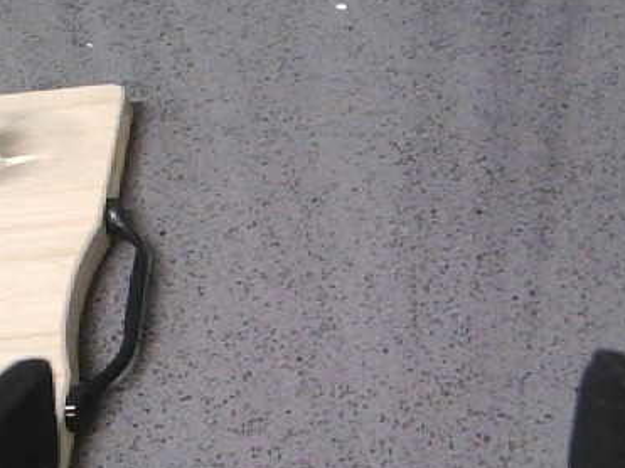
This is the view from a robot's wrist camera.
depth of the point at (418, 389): 12.7 inches.
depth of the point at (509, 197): 14.9 inches.
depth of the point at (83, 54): 19.2 inches.
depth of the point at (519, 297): 13.5 inches.
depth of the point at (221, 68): 18.3 inches.
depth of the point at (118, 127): 16.5 inches.
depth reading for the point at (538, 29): 17.9 inches.
